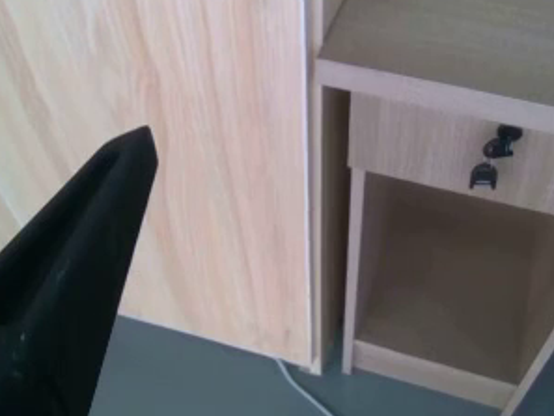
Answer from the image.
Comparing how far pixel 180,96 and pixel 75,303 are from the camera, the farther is pixel 180,96.
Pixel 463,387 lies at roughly 0.982 m from the camera.
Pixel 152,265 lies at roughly 0.896 m from the camera.
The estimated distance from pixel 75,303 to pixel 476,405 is 1.038 m.
